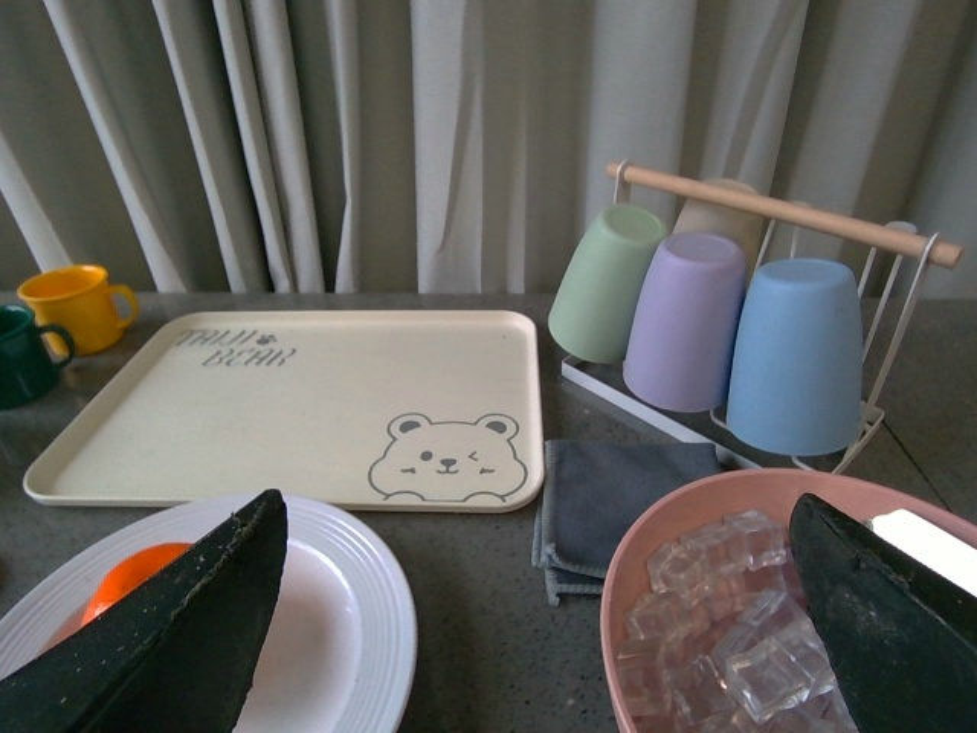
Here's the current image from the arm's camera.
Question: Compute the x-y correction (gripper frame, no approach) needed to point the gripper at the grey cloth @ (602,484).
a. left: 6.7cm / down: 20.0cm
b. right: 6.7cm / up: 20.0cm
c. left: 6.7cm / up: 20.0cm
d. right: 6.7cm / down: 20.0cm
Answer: d.

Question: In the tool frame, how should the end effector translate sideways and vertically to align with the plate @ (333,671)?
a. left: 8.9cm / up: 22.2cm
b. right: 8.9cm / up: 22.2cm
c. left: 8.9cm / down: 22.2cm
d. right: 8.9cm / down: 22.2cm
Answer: c.

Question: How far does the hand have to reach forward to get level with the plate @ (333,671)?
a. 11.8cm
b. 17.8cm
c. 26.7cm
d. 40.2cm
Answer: a.

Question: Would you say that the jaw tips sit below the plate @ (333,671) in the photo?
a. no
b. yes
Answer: a.

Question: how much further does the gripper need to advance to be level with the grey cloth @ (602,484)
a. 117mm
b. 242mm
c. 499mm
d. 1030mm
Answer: b.

